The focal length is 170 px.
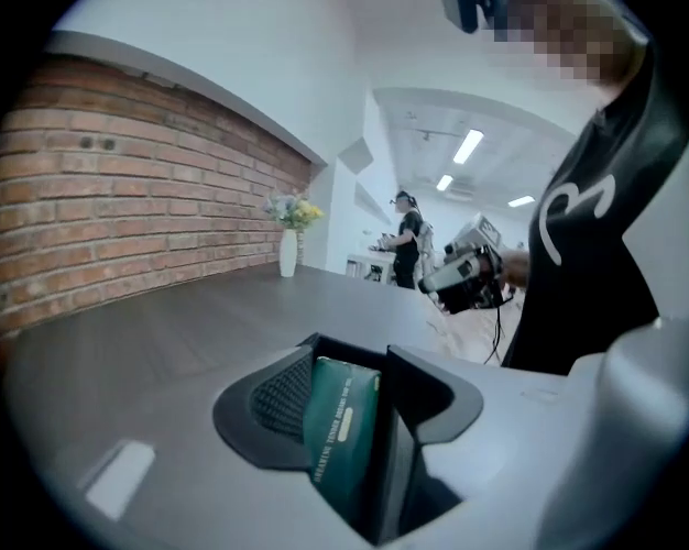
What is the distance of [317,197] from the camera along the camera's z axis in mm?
1040

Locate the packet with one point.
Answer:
[341, 432]

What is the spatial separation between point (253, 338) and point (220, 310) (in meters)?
0.152

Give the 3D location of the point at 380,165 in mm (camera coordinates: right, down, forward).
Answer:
(516, -1595, 2131)

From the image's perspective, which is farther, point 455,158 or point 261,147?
point 455,158

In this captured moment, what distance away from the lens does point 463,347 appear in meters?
1.492

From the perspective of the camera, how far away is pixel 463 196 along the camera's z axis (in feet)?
12.262

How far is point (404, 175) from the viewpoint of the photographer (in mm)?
4175

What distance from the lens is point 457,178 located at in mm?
3553

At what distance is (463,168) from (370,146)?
3.657 meters

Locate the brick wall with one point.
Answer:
(128,201)

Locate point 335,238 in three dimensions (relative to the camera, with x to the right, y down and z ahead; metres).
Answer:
(-0.066, -0.260, 1.153)

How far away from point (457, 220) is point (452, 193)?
0.784 metres

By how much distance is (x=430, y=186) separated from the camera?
4.023 meters

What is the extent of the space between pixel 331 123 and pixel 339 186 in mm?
423

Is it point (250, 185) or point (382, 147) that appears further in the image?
point (382, 147)

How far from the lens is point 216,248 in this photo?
567 millimetres

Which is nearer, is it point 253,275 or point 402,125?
point 253,275

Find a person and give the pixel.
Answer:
(412, 239)

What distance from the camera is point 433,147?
8.591ft
